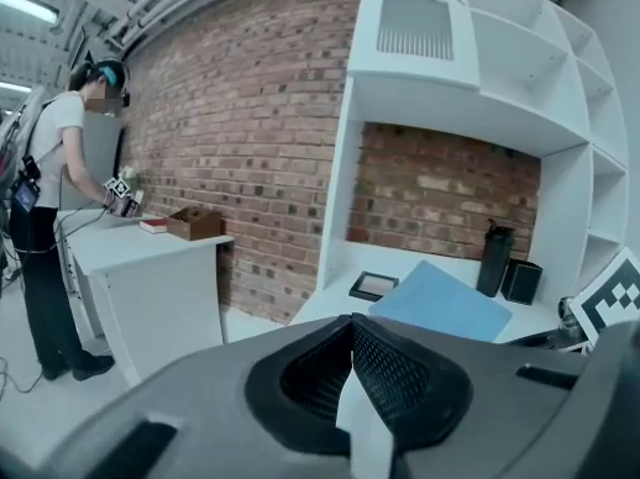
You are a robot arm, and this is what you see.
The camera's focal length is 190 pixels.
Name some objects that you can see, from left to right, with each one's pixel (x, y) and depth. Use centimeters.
brown cardboard box: [190, 222], 60.2 cm
black water bottle: [498, 246], 44.0 cm

